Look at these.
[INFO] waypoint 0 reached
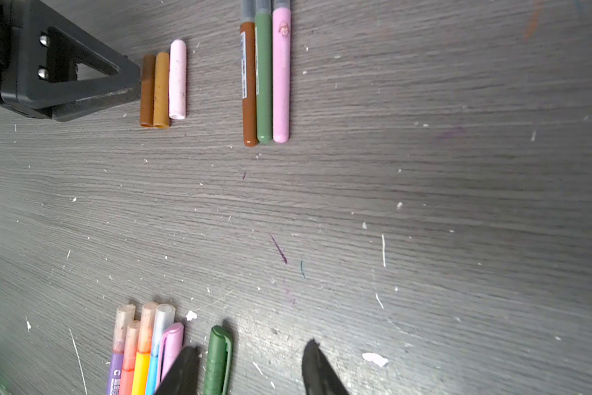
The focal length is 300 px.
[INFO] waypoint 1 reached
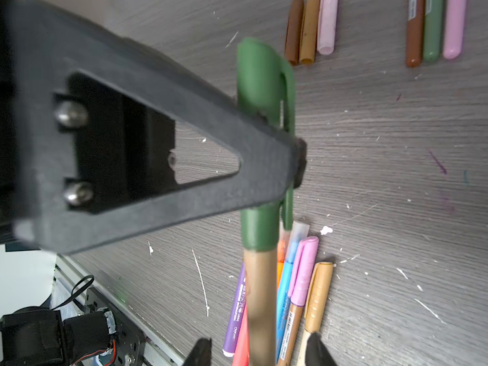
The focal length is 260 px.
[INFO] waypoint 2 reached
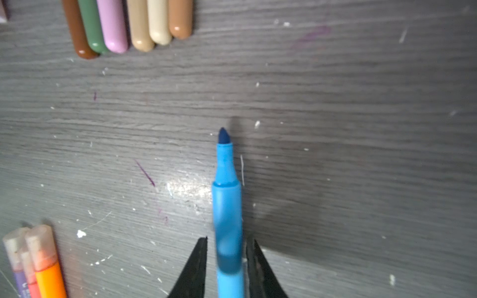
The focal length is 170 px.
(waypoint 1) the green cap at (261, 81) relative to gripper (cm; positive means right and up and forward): [0.1, 8.3, 1.6]
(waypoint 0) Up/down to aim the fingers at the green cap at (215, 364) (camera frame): down
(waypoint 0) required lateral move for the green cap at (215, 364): left
